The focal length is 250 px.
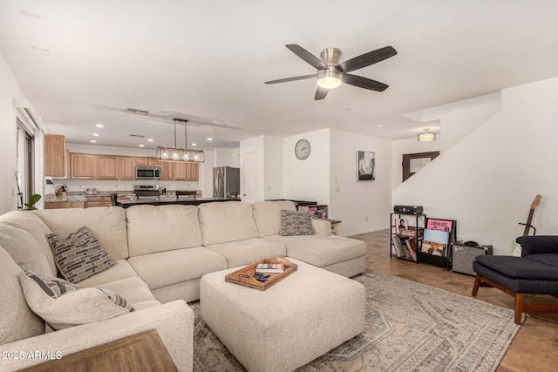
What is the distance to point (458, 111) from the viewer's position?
397cm

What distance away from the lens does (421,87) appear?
10.1 ft

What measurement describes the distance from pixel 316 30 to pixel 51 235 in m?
2.67

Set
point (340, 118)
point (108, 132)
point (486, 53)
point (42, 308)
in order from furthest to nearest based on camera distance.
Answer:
point (108, 132), point (340, 118), point (486, 53), point (42, 308)

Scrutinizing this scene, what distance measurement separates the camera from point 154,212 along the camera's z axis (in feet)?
9.39

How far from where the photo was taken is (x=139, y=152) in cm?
816

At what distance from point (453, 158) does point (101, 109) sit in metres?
5.48

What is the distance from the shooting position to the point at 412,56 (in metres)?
2.32

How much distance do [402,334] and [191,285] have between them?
1.90 meters

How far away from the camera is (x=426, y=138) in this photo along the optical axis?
16.4ft

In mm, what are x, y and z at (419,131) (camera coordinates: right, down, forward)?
(3118, -1197, 5590)

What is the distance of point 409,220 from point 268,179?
317 centimetres

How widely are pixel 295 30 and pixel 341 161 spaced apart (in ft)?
12.6

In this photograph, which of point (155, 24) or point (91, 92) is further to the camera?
point (91, 92)

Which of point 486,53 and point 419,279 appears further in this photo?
point 419,279

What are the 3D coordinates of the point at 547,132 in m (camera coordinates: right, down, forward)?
(3.15, -0.62, 2.96)

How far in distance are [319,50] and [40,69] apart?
111 inches

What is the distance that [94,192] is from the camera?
7.56 metres

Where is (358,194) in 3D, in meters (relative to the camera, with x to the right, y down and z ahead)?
(1.87, 0.20, 5.90)

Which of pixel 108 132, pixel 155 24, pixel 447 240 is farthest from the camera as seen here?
pixel 108 132

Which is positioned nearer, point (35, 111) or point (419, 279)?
point (419, 279)

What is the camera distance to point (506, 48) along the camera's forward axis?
7.25 ft

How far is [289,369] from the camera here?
1520 mm
